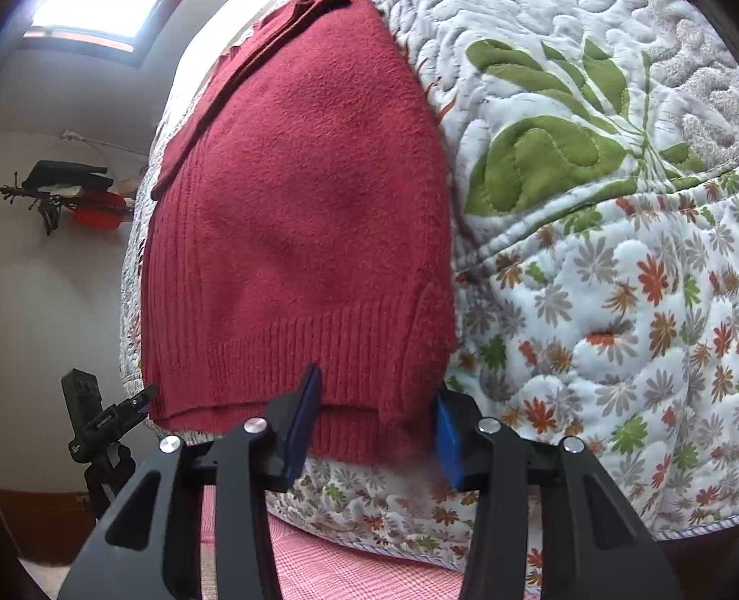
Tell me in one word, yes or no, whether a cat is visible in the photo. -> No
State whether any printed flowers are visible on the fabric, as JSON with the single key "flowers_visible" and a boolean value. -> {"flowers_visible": true}
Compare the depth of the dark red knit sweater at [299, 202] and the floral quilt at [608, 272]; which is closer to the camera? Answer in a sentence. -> The floral quilt is closest.
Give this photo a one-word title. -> Sweater
